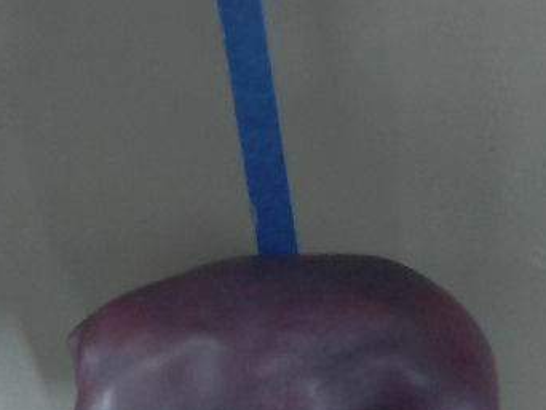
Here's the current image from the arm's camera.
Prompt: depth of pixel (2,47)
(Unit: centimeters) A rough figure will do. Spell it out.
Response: sixteen centimetres

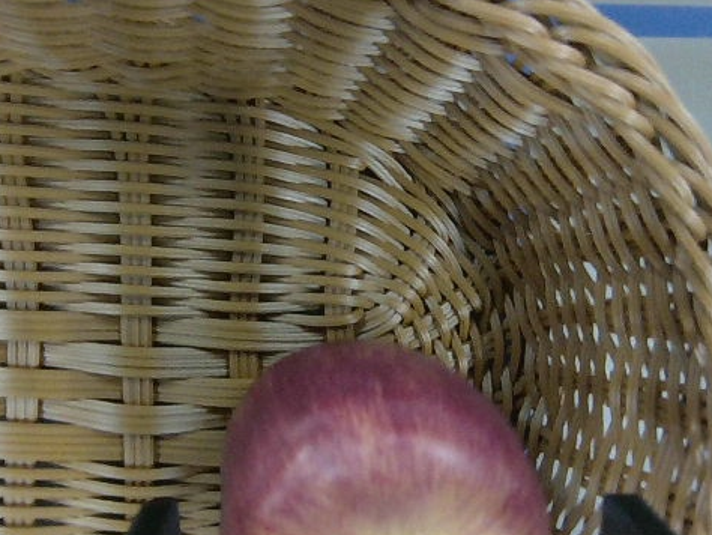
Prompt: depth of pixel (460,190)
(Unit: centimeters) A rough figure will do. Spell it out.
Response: twenty-one centimetres

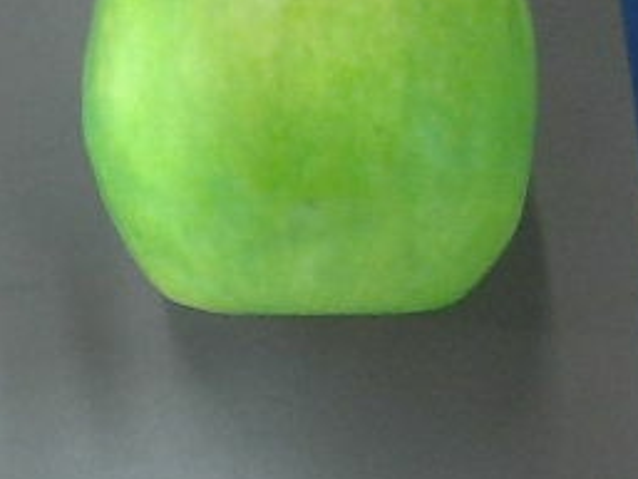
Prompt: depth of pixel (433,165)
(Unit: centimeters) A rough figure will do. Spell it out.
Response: eighteen centimetres

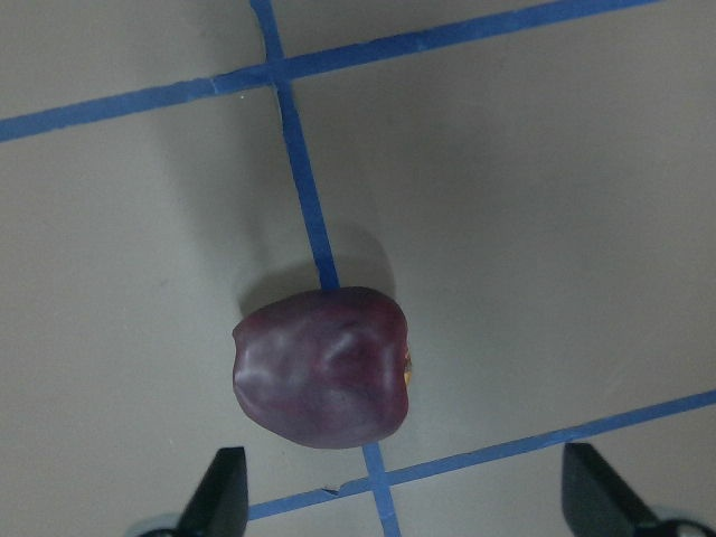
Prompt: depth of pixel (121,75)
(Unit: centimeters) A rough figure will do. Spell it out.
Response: twenty-four centimetres

